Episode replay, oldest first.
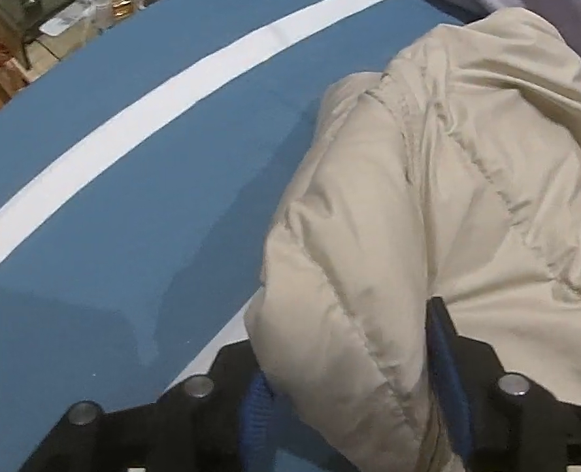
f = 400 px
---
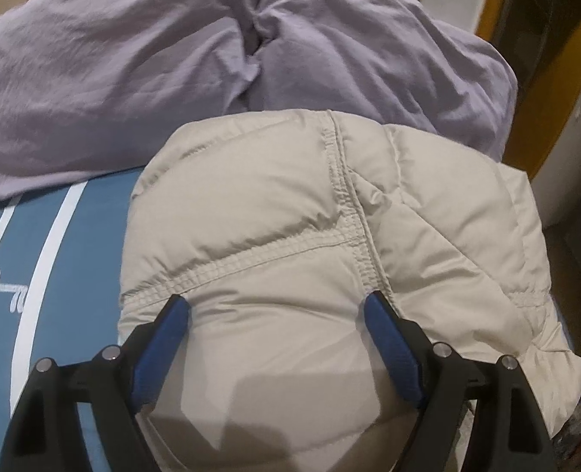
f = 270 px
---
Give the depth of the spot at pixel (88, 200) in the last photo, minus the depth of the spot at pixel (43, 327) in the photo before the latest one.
10.8 cm

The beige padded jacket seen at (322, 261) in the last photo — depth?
12.3 cm

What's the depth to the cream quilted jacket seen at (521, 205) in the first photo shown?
13.8 cm

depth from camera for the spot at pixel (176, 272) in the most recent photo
11.8 cm

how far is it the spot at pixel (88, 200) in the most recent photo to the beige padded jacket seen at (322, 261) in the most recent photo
31.9 cm

